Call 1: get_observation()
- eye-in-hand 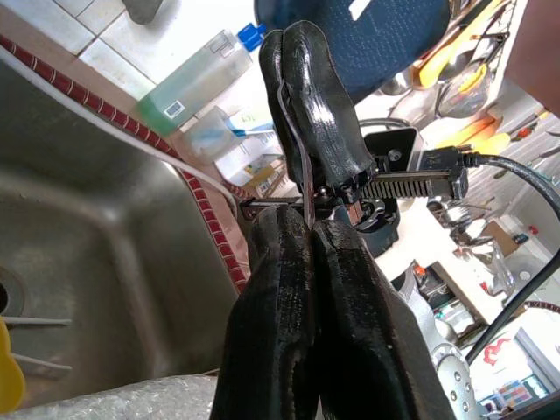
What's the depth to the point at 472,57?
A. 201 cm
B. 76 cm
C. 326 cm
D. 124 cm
B.

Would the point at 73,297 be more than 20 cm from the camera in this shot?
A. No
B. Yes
B.

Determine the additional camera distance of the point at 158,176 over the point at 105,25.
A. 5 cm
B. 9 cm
B.

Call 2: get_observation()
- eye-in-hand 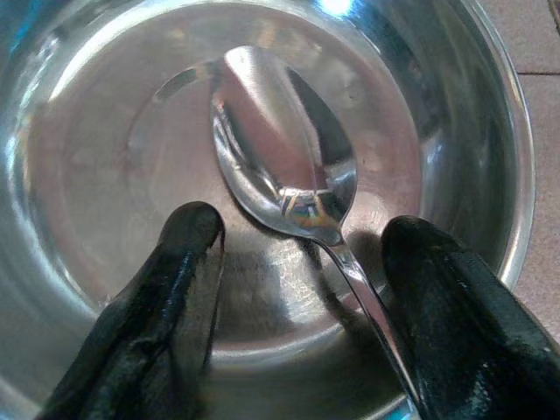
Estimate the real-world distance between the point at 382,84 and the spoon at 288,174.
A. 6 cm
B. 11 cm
A.

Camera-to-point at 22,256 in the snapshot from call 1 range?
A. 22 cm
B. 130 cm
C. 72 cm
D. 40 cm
D.

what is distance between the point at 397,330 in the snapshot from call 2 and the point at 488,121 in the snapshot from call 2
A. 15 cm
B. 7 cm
B.

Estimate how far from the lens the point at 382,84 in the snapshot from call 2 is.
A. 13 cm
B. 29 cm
A.

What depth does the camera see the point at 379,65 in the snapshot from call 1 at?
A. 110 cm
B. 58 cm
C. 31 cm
B.

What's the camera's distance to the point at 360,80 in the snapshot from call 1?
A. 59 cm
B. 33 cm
A.

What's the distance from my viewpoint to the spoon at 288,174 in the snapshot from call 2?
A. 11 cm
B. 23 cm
A.

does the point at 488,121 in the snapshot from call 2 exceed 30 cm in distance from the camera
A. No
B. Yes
A.

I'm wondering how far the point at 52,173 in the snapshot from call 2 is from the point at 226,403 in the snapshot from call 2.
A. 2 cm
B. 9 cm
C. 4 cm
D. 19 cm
B.

